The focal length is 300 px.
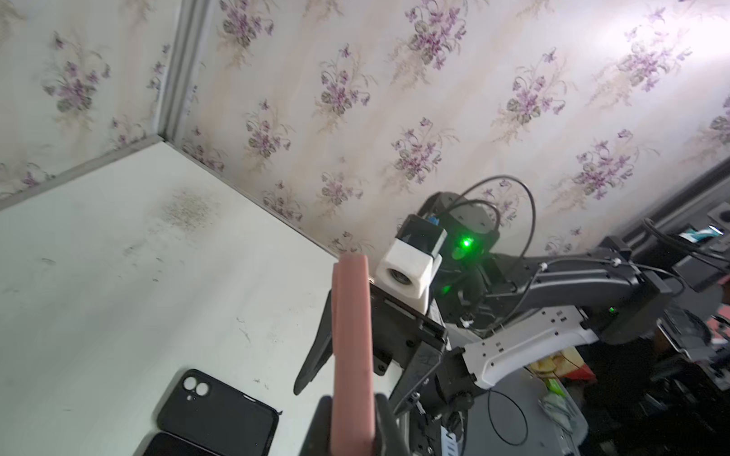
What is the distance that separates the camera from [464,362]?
21.52 inches

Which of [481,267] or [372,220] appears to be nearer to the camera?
[481,267]

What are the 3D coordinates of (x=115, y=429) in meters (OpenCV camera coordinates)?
(-0.289, 0.219, 0.336)

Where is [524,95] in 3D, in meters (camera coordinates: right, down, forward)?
(0.321, -0.252, 0.637)

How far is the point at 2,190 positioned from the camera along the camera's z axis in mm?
444

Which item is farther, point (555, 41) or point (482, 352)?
point (555, 41)

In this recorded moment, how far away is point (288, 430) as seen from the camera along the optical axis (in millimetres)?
443

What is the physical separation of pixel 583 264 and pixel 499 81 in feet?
1.306

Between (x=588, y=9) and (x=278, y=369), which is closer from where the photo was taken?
(x=278, y=369)

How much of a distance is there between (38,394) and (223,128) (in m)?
0.589

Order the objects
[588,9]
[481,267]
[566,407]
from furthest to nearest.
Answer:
[566,407] → [588,9] → [481,267]

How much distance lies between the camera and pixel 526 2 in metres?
0.569

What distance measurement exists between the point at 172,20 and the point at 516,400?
3.785 ft

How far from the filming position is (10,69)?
0.393 meters

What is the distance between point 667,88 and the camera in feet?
1.960

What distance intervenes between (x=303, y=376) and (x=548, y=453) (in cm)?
83.3

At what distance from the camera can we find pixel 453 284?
1.138 ft

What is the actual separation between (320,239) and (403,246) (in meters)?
0.669

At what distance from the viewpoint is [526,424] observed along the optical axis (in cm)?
76.9

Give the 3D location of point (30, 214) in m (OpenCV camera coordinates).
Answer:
(-0.498, -0.019, 0.434)

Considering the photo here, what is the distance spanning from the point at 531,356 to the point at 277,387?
1.344ft

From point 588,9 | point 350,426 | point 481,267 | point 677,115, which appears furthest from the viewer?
point 677,115

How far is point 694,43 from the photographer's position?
22.12 inches
